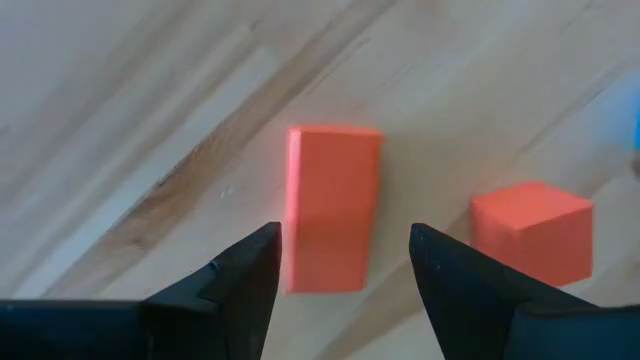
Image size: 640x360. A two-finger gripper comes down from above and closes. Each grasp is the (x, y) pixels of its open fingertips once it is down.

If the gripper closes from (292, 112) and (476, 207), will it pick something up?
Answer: No

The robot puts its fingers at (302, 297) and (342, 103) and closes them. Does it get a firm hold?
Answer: Yes

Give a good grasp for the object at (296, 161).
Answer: [[257, 207], [393, 208]]

